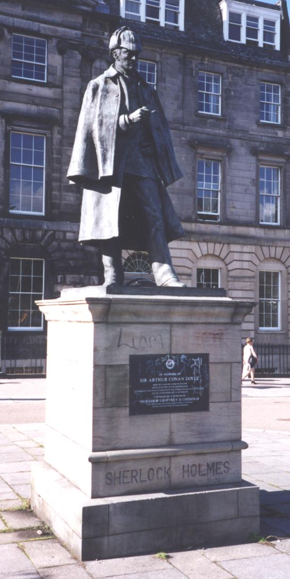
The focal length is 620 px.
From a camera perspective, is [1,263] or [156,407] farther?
[1,263]

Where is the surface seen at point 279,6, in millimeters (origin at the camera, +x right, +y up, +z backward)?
(6608, 13867, -30484)

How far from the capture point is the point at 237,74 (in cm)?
2778

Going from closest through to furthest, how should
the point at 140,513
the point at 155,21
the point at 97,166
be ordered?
the point at 140,513 < the point at 97,166 < the point at 155,21

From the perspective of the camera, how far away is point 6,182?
75.0 feet

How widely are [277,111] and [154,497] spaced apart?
26.8 meters

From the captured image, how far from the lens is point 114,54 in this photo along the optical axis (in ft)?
18.8

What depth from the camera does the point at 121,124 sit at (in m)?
5.50

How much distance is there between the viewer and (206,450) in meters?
5.16

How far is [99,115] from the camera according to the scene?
5.57m

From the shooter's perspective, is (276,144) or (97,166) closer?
(97,166)

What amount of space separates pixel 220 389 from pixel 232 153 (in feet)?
76.6

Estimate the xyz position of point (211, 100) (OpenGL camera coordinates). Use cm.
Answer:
(294, 832, -2741)

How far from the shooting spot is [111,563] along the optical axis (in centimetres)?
457

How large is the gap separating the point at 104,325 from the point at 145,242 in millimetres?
1171

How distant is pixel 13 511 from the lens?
5.84 m

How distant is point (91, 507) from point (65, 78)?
2168cm

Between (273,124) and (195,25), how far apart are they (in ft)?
18.5

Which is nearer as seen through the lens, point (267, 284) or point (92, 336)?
point (92, 336)

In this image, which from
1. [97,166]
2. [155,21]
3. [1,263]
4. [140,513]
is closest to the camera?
[140,513]

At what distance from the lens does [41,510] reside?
562 centimetres

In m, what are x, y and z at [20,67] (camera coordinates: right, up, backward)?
(-4.67, 8.30, -23.28)

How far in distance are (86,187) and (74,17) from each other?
2067cm
